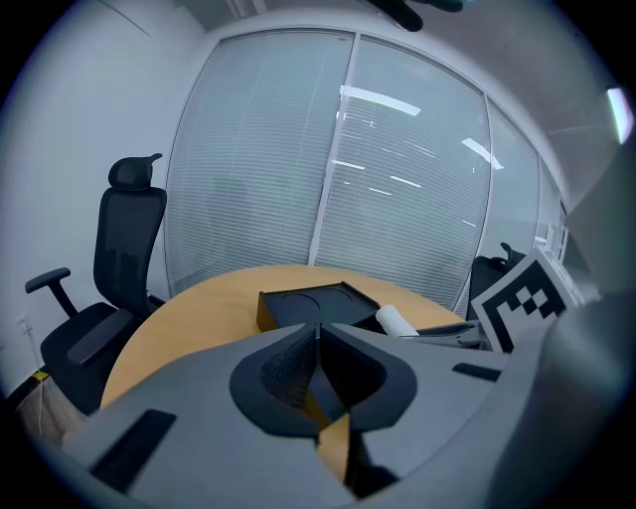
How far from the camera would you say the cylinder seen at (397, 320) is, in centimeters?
Around 18.5 cm
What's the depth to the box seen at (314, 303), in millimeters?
Around 298 mm
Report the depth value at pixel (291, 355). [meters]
Around 0.074 m
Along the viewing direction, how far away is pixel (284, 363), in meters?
Around 0.069 m
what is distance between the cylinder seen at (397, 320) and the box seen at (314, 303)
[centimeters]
Around 16.3 cm
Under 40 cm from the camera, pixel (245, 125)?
Nope
